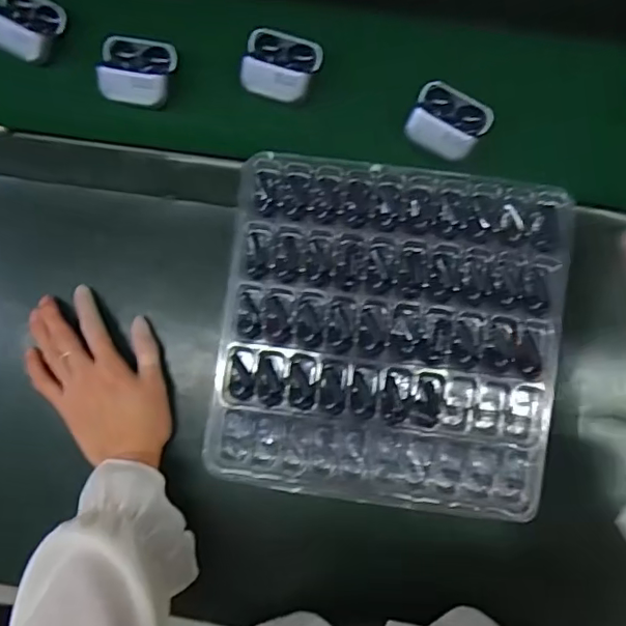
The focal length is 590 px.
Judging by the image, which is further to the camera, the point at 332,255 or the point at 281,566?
the point at 281,566

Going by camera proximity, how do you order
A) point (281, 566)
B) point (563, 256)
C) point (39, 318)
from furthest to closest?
point (281, 566) → point (39, 318) → point (563, 256)

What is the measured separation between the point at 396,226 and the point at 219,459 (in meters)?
0.226

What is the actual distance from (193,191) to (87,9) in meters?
0.183

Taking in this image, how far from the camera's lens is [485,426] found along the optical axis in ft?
1.513

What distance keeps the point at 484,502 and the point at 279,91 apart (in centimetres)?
37.2

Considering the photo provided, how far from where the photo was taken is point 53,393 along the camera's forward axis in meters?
0.480

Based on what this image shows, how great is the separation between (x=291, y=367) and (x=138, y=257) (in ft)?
0.576

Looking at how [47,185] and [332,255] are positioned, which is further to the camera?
[47,185]

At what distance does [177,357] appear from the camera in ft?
1.676

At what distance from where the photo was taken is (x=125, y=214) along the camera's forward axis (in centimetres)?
51.0

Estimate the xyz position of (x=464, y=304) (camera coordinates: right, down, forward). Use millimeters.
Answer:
(116, -7, 447)

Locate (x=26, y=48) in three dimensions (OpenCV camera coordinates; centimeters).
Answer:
(-24.5, -22.7, 50.3)

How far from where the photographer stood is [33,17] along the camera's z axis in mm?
513

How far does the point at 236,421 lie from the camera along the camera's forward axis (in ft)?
1.503

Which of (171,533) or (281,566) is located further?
(281,566)

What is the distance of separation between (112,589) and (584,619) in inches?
13.87

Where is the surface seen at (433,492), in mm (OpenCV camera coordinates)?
(93, 139, 452)

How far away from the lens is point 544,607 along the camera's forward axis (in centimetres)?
47.2

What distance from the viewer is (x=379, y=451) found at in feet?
1.513

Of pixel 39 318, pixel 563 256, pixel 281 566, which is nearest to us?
pixel 563 256

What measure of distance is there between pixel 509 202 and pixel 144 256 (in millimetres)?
306

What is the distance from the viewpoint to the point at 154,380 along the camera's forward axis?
47.6 cm
